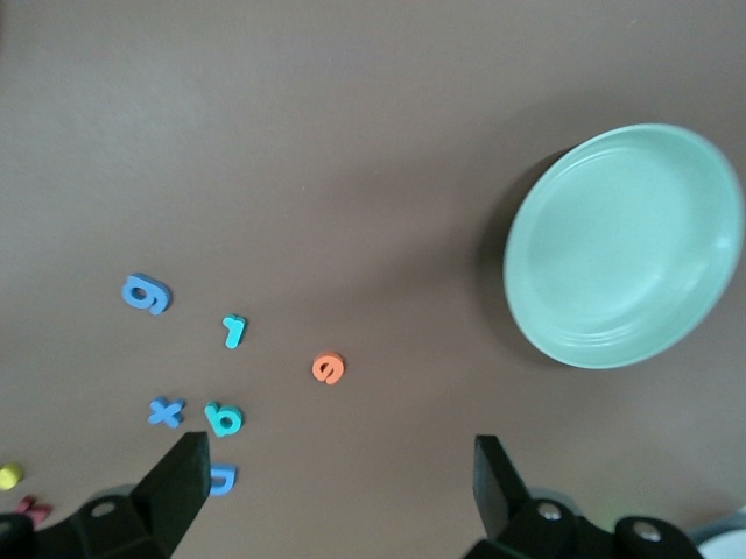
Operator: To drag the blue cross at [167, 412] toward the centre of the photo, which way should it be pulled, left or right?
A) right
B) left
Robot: A)
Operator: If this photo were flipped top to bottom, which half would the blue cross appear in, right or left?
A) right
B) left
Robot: B)
